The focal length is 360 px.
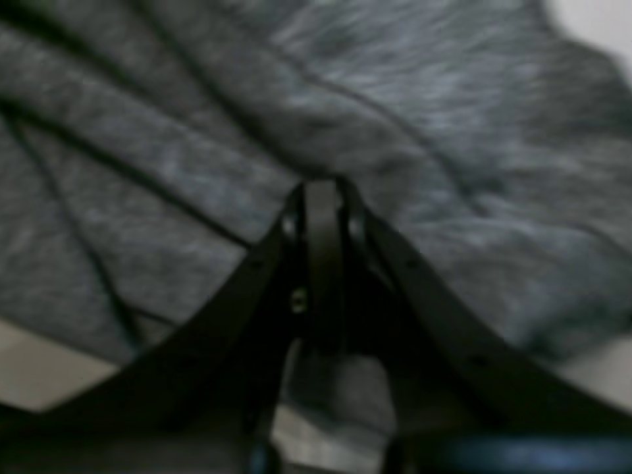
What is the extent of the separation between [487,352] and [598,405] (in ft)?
0.051

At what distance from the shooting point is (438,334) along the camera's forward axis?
0.061 m

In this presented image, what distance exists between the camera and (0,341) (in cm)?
11.9

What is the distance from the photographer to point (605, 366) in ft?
0.394

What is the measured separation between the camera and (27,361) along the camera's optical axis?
0.387ft

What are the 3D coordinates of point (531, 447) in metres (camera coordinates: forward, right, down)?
(0.037, 0.023, 0.023)

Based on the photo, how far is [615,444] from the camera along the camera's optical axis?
0.122 ft

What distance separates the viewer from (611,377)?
0.121 meters

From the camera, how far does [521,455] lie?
3.8 cm

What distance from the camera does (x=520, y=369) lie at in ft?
0.175

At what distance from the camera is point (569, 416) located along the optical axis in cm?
4.5

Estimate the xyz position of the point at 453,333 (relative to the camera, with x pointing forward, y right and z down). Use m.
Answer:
(0.061, 0.024, 0.017)

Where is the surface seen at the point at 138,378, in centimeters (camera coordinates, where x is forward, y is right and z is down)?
(5.5, -2.6, 2.1)
